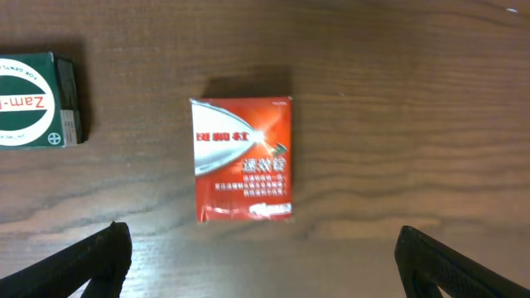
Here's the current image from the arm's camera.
Scanning the photo from its right edge to its left, does the centre come after or before the dark green Zam-Buk box @ column 39, row 104?
Answer:
before
Should a centred tool travel towards or away from the left side of the frame to grab the dark green Zam-Buk box @ column 39, row 104?
Answer:
towards
